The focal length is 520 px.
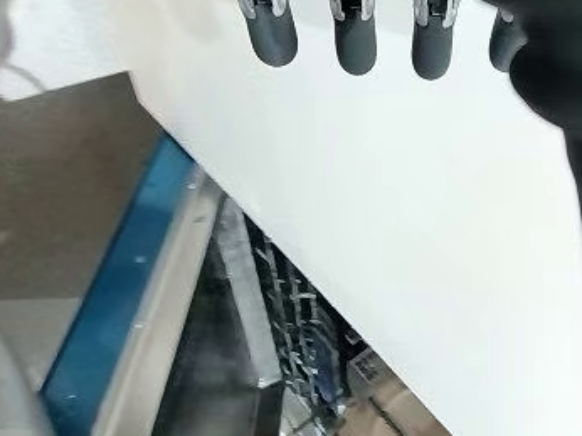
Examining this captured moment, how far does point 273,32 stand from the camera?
167 millimetres

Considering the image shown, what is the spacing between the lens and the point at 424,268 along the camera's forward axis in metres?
0.34

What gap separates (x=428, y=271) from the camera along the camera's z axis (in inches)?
13.41

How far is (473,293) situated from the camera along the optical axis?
0.31 metres

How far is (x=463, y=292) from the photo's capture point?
1.044 ft

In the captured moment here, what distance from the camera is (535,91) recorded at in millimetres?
60

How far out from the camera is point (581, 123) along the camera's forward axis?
0.184 feet
